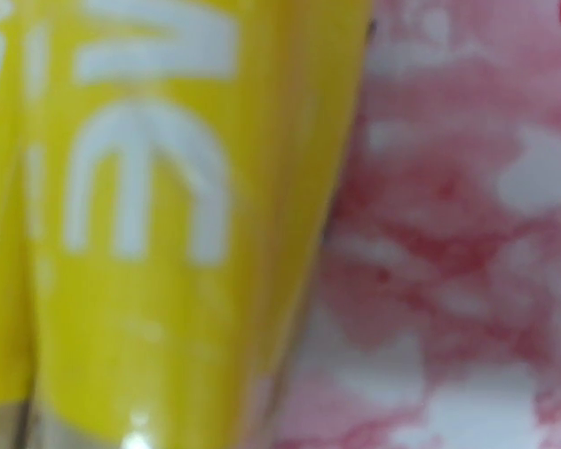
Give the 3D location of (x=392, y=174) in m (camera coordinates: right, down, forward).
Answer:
(0.036, -0.016, 0.188)

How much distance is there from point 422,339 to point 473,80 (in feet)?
0.28

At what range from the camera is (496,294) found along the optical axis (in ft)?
0.60

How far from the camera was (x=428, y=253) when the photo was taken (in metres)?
0.18

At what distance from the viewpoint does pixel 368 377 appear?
0.18 metres

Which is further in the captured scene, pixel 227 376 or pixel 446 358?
pixel 446 358

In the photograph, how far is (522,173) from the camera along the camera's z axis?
7.33 inches

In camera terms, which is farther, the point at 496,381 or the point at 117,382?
the point at 496,381

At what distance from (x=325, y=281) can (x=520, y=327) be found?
0.226ft

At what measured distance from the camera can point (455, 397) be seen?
181mm

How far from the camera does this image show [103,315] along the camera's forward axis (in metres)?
0.04

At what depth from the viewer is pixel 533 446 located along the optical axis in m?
0.18

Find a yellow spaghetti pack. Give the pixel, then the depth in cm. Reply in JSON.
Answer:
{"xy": [171, 136], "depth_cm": 4.5}

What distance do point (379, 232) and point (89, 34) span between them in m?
0.15

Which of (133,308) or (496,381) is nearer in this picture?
(133,308)

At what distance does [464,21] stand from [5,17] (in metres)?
0.15

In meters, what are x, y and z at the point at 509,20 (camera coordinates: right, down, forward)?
(0.086, -0.072, 0.191)

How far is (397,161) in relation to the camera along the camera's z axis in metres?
0.19
